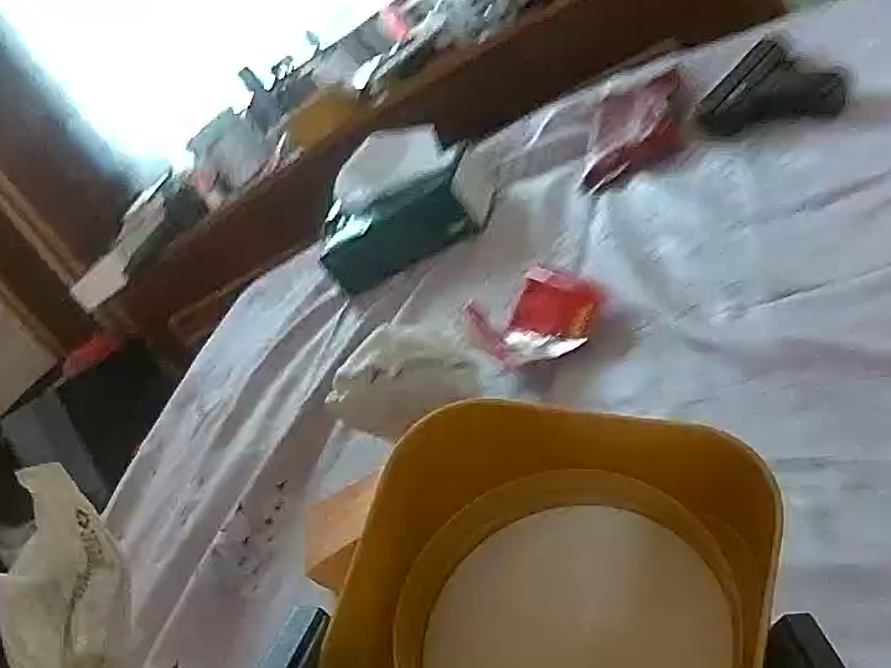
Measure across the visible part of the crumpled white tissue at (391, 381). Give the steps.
Actual span ≈ 7.0 cm
Edges: (329, 413), (467, 343)
Span in pixels = √((467 − 329)² + (413 − 343)²) = 155 px
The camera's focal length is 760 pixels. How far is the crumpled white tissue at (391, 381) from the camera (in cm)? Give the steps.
Depth = focal length × actual span / span in pixels = 760 × 7.0 / 155 = 34.3 cm
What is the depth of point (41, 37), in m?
1.211
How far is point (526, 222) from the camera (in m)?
0.562
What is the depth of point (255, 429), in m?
0.562
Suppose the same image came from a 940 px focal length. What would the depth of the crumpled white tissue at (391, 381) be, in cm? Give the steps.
Depth = focal length × actual span / span in pixels = 940 × 7.0 / 155 = 42.5 cm
